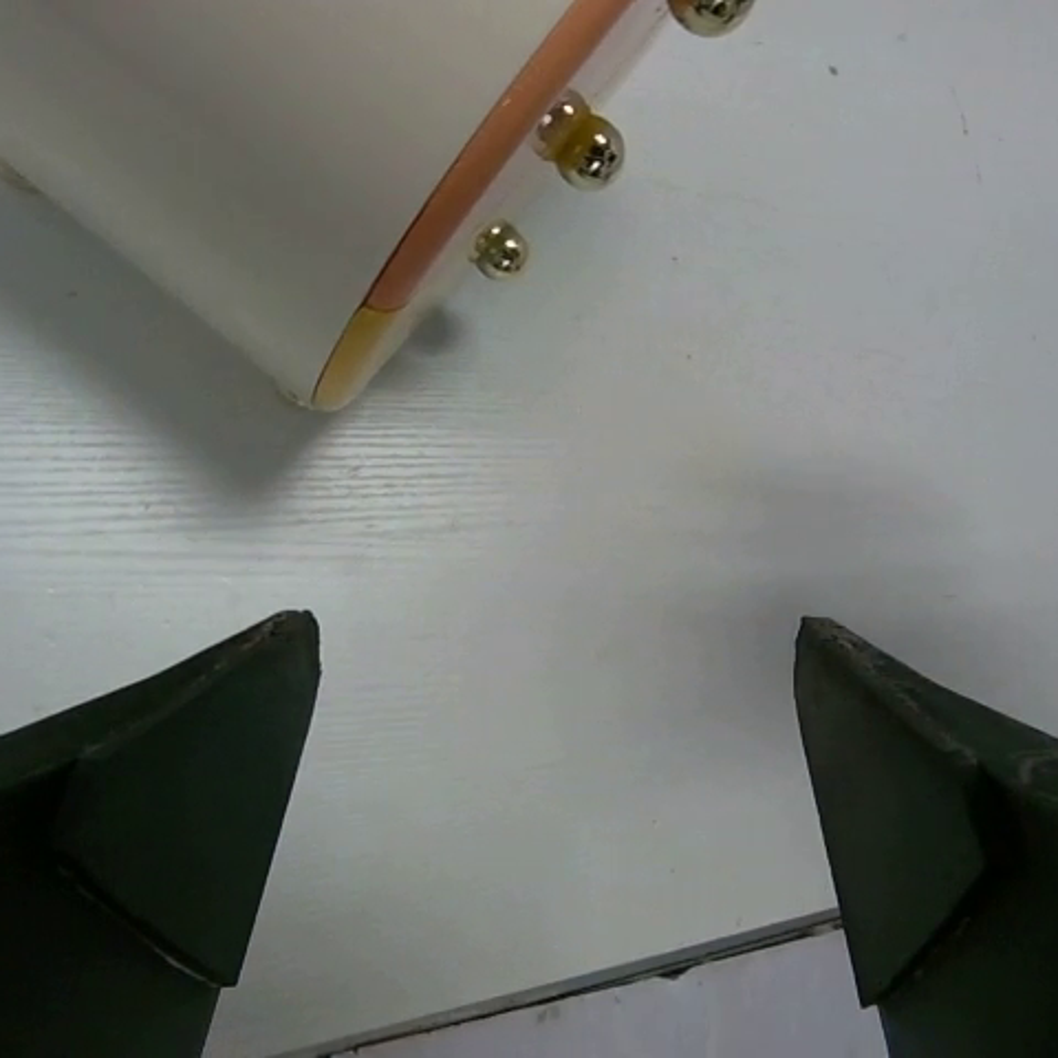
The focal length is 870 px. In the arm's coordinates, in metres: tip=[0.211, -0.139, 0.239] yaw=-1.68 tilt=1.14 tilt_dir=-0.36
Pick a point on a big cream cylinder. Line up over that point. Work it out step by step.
Big cream cylinder: pixel (157, 155)
Going straight down, the gripper lands at: (308, 672)
Offset right in the picture ≈ -0.070 m
Offset up in the picture ≈ 0.106 m
Picture right, in the arm's axes = (cos(yaw), sin(yaw)) = (cos(-1.68), sin(-1.68)) = (-0.109, -0.994)
Picture up, in the arm's axes = (-sin(yaw), cos(yaw)) = (0.994, -0.109)
Move = offset right × picture right + offset up × picture up = -0.070 × (-0.109, -0.994) + 0.106 × (0.994, -0.109) = (0.113, 0.058) m
Goal = tip + move = (0.211, -0.139) + (0.113, 0.058) = (0.324, -0.081) m
Length of the move = √(0.113² + 0.058²) = 0.127 m
Lined up before the move (within 0.02 m)? 0.127 ≥ 0.02, so no
